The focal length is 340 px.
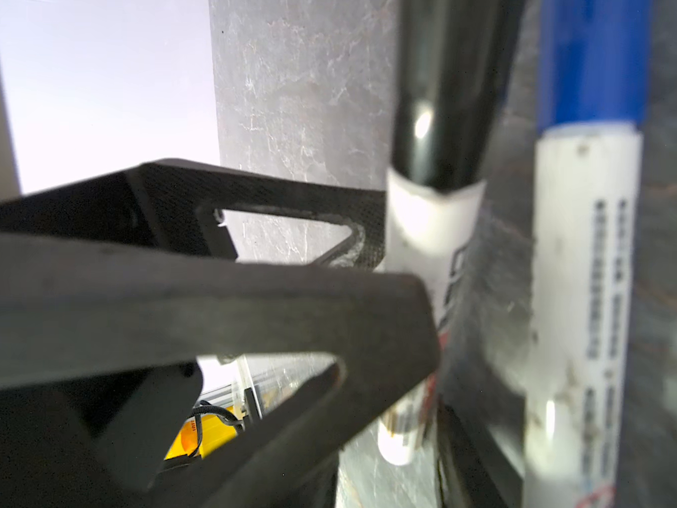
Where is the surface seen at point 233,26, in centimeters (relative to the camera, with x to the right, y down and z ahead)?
(-8.7, -18.2, 29.2)

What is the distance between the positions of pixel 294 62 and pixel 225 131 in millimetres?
273

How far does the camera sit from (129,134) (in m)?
0.478

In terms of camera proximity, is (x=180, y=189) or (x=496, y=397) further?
(x=180, y=189)

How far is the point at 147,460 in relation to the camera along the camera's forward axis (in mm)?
92

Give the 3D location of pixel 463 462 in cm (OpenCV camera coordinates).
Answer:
(2.6, 4.0, 6.9)

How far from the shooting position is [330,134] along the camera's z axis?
144 millimetres

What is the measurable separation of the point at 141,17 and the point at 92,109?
12.1cm

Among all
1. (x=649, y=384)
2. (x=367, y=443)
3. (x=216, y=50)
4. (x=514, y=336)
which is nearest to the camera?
(x=649, y=384)

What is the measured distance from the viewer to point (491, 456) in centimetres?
8.5

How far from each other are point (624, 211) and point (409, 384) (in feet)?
0.132

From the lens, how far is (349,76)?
0.123 m

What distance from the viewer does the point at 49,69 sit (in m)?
0.420

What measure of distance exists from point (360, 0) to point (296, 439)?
0.119 m

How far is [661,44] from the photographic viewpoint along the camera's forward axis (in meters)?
0.040

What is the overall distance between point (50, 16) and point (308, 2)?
0.407 meters

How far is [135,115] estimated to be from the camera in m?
0.468

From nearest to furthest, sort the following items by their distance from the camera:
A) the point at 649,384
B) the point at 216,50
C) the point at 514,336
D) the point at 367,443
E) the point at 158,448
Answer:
the point at 649,384
the point at 514,336
the point at 158,448
the point at 367,443
the point at 216,50

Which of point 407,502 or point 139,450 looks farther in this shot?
point 407,502

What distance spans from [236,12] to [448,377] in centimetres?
30.1

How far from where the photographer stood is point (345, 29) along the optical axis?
120 millimetres

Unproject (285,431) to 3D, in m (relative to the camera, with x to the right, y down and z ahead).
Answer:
(-0.007, 0.025, 0.054)

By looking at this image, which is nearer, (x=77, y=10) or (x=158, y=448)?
(x=158, y=448)
